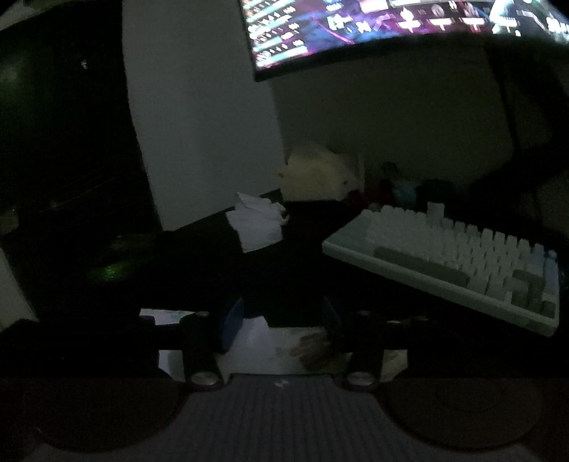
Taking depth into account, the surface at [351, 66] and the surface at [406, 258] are 462 mm apart.
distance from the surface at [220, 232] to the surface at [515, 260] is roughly 479 mm
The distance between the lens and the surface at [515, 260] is 223 mm.
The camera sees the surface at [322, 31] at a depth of 249 mm.
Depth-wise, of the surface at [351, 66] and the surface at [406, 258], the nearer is the surface at [406, 258].
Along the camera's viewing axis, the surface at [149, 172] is 1166 mm out.
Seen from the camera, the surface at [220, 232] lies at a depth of 494 mm.
